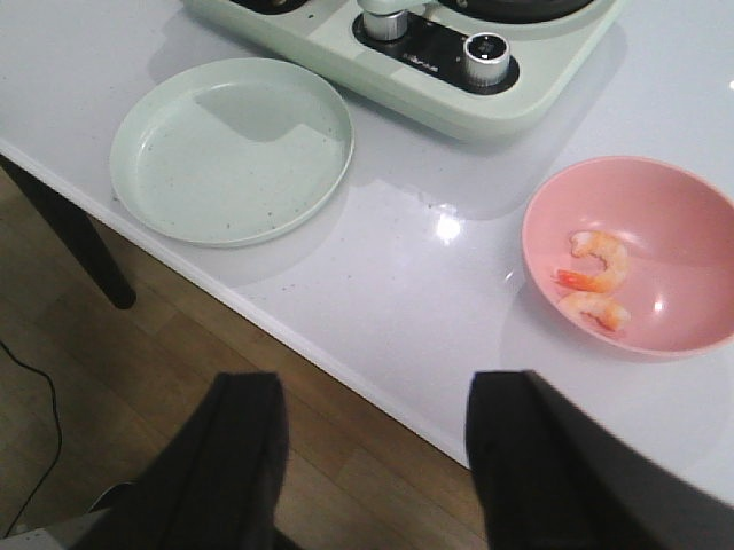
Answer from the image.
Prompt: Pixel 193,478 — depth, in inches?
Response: Roughly 3.2 inches from the viewpoint.

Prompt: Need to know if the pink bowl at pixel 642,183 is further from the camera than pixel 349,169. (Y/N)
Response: N

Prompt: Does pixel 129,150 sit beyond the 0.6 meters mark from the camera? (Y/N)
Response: N

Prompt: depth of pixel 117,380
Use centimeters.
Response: The depth is 121.6 centimeters.

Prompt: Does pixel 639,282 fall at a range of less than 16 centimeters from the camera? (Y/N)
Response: N

